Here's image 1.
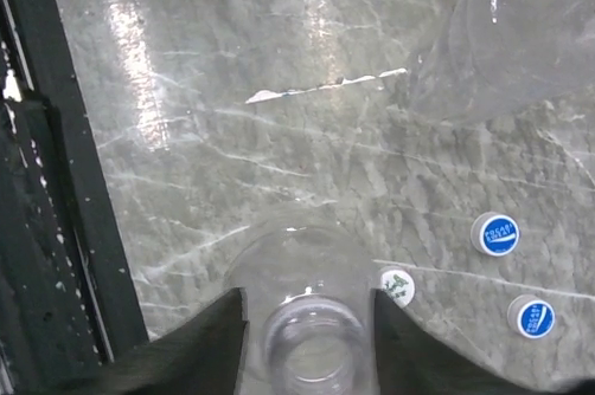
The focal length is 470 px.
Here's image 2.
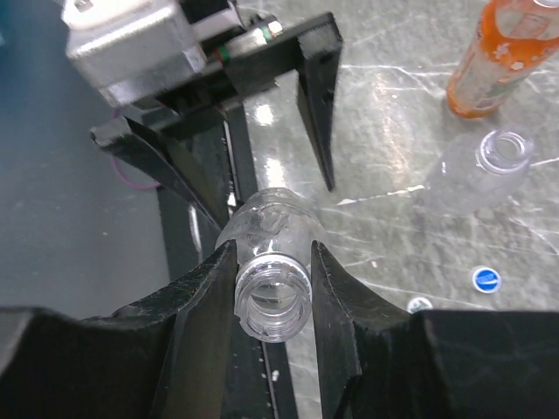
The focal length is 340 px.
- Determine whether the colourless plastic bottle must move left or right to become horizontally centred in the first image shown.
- Left
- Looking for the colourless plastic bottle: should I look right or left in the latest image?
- Right
